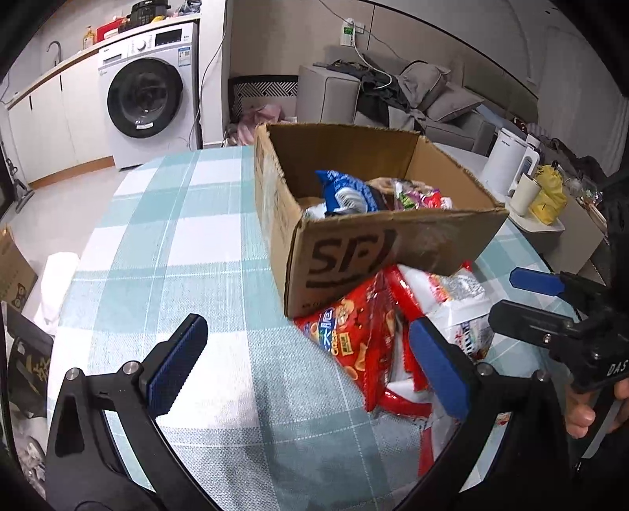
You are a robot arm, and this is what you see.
- How far off is point (504, 345) from whoever took this picture (cm)? Digits only.
= 17.3
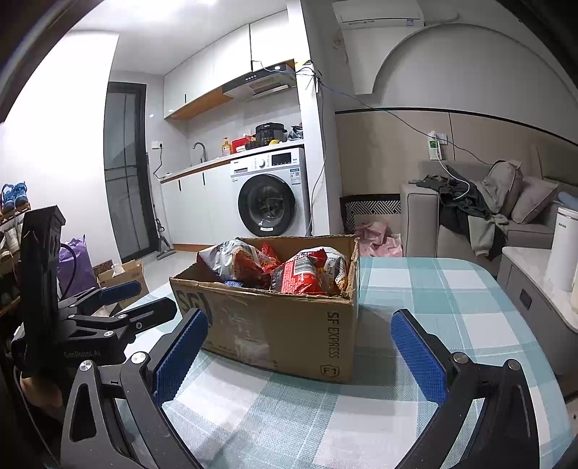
- How far off is point (304, 224) from whoever took this picture (cm)? Digits only.
= 156.4
